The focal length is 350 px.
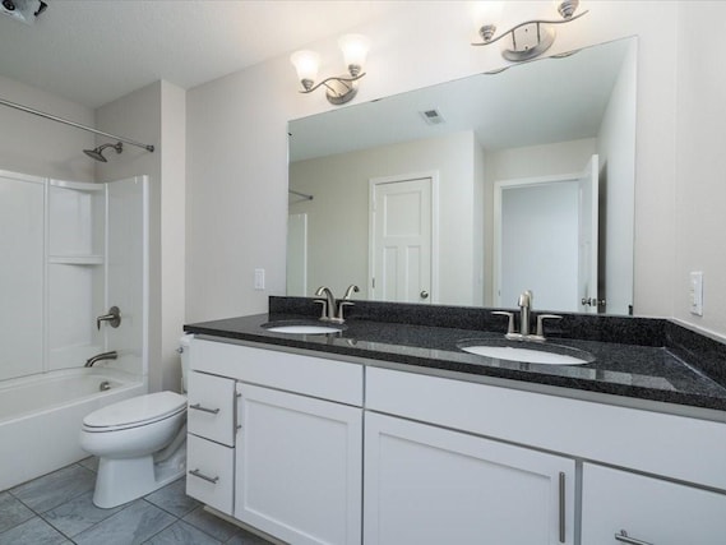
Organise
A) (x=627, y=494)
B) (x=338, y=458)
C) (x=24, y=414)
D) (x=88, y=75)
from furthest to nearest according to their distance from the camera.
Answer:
(x=88, y=75)
(x=24, y=414)
(x=338, y=458)
(x=627, y=494)

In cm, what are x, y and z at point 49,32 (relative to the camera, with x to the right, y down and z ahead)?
(-158, -121, 178)

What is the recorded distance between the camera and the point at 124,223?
2403 mm

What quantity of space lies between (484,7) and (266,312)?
1.74m

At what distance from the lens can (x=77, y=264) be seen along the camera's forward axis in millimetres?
2542

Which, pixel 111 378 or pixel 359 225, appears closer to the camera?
pixel 359 225

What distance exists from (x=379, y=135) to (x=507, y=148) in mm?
592

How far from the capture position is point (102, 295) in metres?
2.54

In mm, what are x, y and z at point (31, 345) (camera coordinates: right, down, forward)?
(-2153, 473, 2297)

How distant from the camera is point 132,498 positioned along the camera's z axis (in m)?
1.64

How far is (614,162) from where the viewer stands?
4.05 ft

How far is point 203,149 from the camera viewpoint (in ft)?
7.38

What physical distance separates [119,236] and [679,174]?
9.78ft

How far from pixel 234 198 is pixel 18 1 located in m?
1.19

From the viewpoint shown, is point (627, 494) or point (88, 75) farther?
point (88, 75)

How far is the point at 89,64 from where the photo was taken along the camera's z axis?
6.76 ft

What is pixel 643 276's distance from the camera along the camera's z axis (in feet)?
3.82

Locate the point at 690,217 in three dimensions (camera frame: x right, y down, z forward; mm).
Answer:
(904, -151, 949)

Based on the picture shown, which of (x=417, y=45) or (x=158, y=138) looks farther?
(x=158, y=138)

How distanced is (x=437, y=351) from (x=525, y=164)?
0.87 metres

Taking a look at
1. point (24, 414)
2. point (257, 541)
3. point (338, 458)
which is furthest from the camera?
point (24, 414)

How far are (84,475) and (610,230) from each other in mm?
2737

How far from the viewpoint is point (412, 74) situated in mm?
1561
